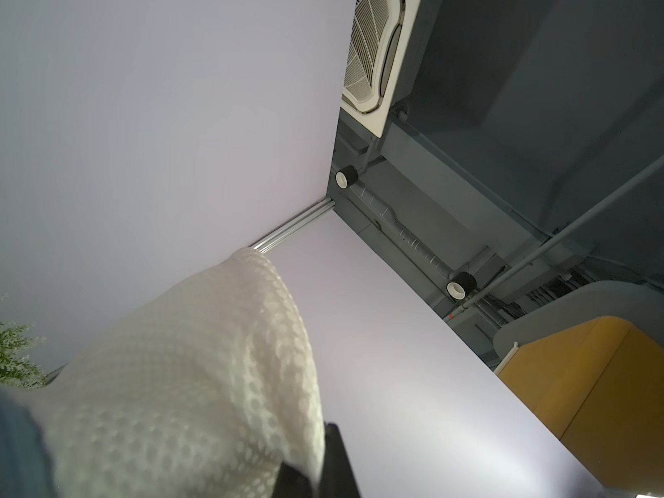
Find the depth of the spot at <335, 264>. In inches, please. 31.6
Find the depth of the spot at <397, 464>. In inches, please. 23.4
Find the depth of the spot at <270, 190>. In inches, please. 27.0
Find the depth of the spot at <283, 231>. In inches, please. 31.8
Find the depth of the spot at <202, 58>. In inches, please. 16.4
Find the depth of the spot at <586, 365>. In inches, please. 46.5
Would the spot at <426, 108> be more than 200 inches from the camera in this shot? No
